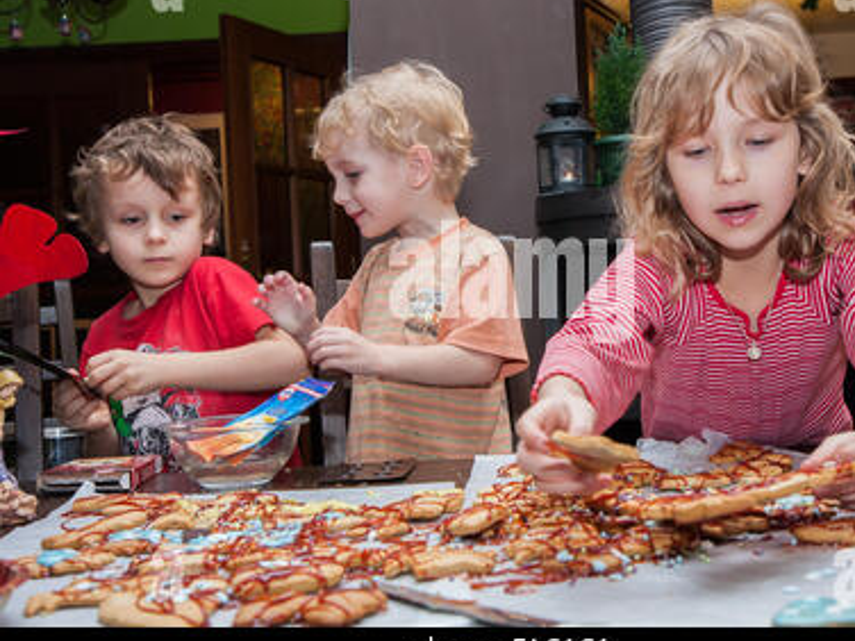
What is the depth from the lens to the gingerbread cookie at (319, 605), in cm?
57.4
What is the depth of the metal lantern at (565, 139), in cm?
252.9
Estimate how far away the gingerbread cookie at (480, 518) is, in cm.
74.4
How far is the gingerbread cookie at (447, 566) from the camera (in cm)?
65.9
